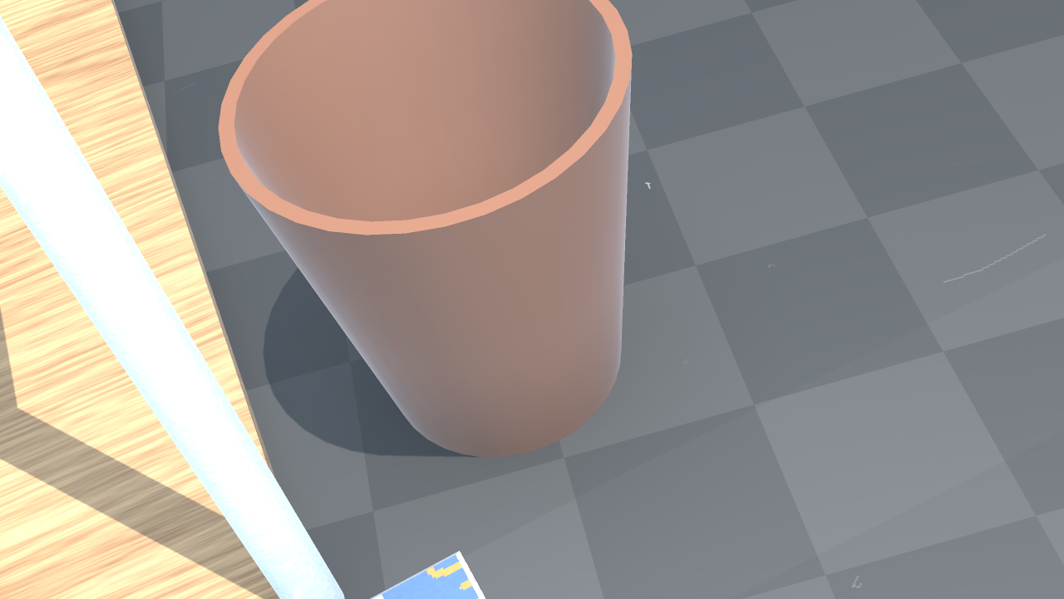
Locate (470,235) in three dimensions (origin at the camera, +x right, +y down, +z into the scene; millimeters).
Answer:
(-10, -11, 211)

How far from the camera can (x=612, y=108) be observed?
21.9cm

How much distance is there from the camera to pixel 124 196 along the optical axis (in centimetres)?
34.7

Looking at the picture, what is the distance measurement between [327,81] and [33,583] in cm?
12.3

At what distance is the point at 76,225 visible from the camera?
0.558ft

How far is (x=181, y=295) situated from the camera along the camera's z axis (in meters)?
0.319

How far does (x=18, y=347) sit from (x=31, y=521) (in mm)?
54

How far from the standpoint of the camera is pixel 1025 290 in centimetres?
28.4

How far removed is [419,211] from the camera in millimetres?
292

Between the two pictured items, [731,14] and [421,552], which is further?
[731,14]

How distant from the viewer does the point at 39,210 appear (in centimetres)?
16.6

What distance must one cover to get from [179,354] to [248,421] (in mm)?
98

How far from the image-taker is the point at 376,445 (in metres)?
0.287

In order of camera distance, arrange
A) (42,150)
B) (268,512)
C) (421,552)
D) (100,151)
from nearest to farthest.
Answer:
(42,150)
(268,512)
(421,552)
(100,151)

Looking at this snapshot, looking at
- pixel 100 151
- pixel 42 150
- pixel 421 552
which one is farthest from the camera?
pixel 100 151

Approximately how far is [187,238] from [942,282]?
7.41 inches

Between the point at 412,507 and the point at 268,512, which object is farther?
the point at 412,507

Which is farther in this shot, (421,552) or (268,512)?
(421,552)

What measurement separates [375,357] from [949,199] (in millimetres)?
145

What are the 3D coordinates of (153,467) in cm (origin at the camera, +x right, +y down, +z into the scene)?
(-8.5, 3.8, 28.6)

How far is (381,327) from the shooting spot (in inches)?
9.36

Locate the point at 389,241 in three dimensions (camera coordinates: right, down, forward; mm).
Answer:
(-24, -10, 210)
